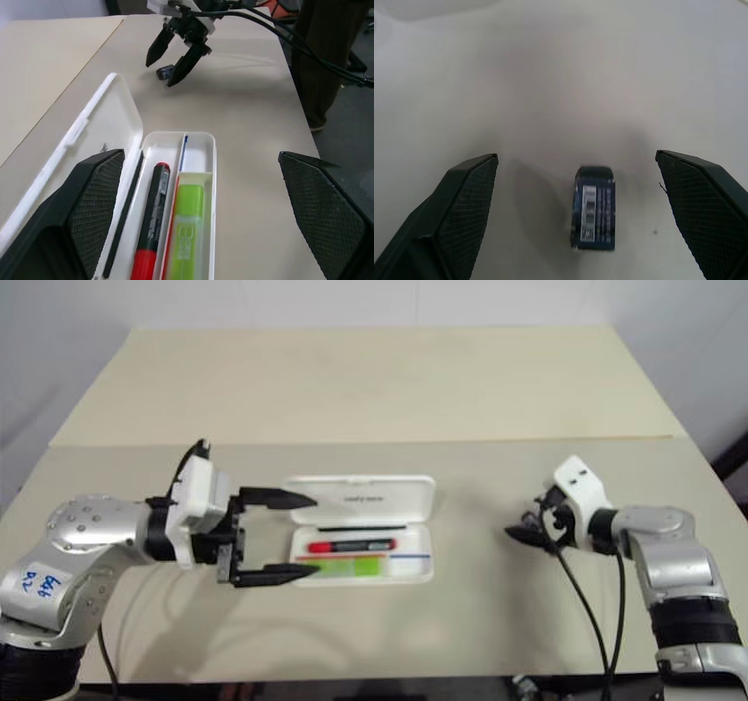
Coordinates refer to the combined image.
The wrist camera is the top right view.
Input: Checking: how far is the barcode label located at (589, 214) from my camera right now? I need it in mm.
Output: About 87 mm.
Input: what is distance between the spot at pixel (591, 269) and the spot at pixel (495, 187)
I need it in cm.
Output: Approximately 5.1 cm.
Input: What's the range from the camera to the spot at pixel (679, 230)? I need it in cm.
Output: Somewhere near 8.9 cm.
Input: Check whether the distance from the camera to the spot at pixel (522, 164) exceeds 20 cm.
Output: no
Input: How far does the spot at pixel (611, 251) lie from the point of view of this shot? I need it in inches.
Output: The spot at pixel (611, 251) sits about 3.3 in away.
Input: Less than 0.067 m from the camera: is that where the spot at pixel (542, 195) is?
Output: no
